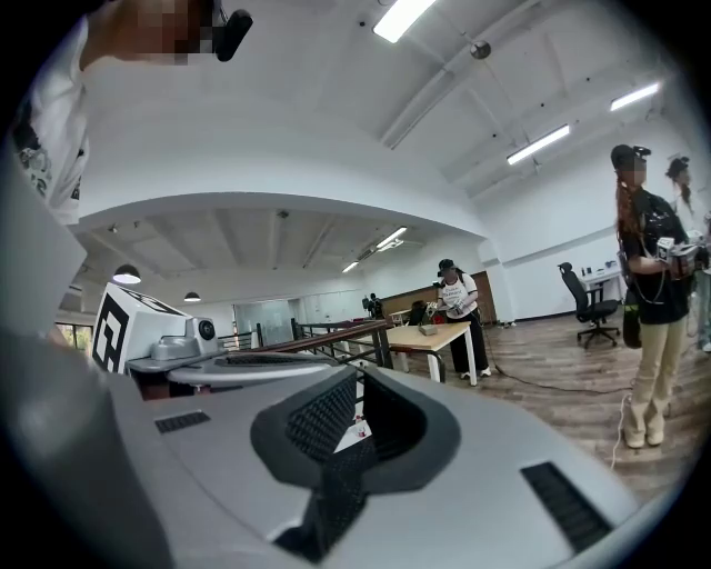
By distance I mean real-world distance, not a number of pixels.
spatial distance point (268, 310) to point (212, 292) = 7.8 feet.
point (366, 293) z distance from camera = 24.9 feet.
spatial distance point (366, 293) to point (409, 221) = 18.3 feet.
